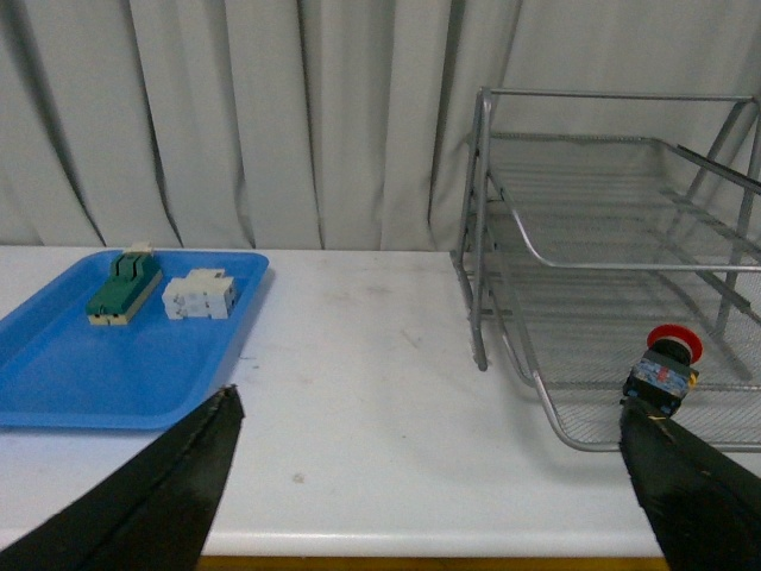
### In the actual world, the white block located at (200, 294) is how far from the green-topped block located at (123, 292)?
10.1 centimeters

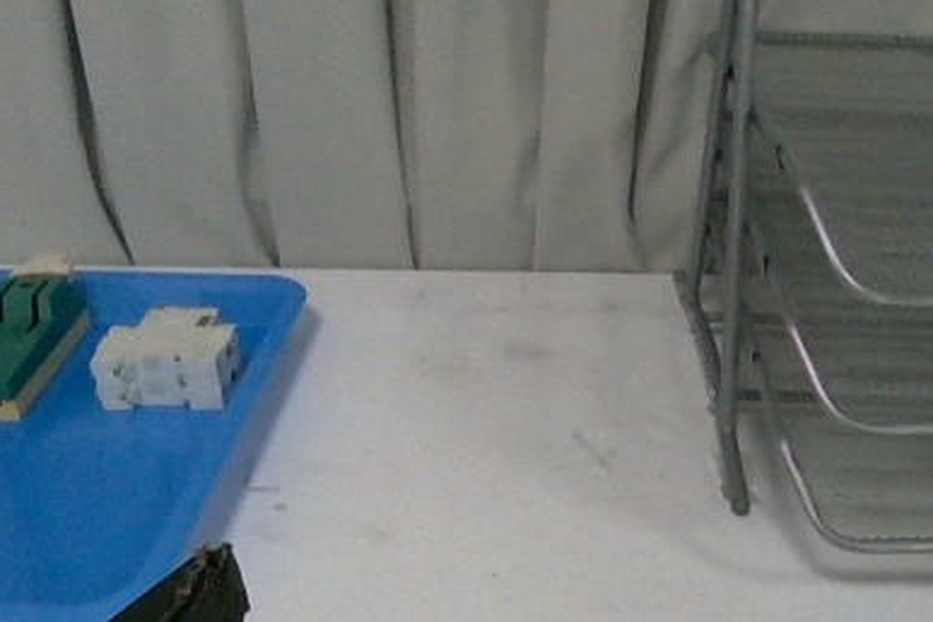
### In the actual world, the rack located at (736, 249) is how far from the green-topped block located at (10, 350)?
43.4 centimeters

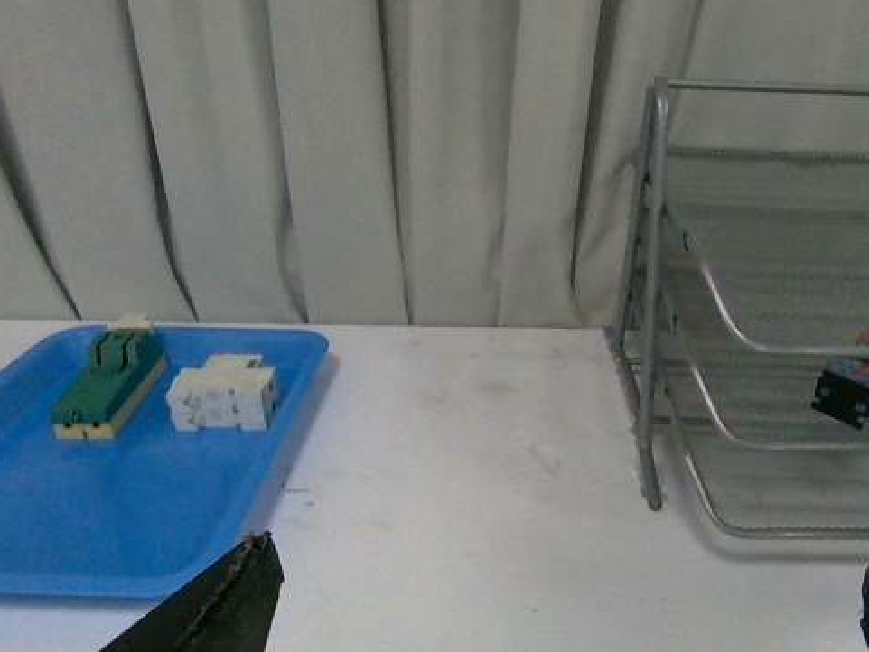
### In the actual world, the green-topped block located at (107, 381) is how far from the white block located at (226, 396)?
10.7 centimeters

